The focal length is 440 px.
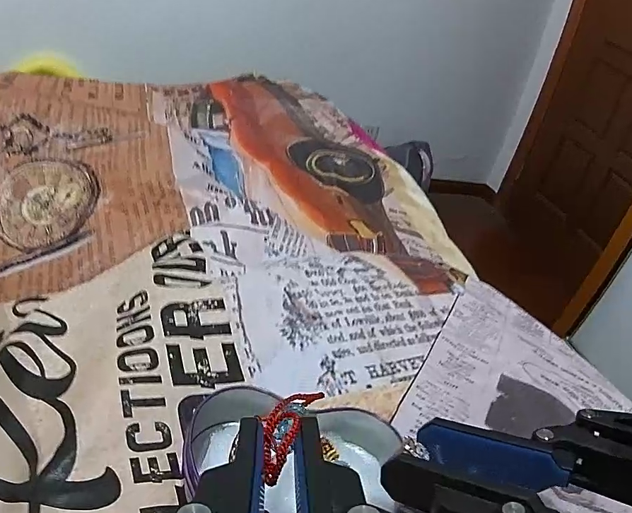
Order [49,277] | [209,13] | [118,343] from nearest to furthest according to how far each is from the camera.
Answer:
[118,343]
[49,277]
[209,13]

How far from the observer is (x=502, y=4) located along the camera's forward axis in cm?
155.3

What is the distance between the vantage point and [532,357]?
30.2cm

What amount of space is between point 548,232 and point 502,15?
1.031 meters

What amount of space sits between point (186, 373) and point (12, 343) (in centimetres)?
12.1

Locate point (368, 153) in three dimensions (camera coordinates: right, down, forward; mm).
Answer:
(87, -170, 702)

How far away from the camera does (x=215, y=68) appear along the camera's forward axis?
131.0 cm

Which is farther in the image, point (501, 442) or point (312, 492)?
point (501, 442)

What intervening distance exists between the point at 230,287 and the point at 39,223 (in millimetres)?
278

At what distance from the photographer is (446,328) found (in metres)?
0.312

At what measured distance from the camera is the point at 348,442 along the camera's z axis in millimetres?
190

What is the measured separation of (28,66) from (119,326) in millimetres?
1226

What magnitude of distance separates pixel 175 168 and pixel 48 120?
7.74 inches

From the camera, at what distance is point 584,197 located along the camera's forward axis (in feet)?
5.544

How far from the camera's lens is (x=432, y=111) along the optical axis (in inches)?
71.13

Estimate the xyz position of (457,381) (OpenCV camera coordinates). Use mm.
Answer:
(94, 80, 268)

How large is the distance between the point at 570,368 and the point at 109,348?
337 mm

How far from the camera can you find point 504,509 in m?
0.096

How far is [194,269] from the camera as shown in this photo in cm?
30.9

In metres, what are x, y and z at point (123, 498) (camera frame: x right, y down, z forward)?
(-0.083, 0.102, 0.152)

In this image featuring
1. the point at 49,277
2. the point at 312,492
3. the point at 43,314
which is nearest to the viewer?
the point at 312,492

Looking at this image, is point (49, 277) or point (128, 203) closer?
point (49, 277)

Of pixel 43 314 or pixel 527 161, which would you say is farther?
pixel 527 161
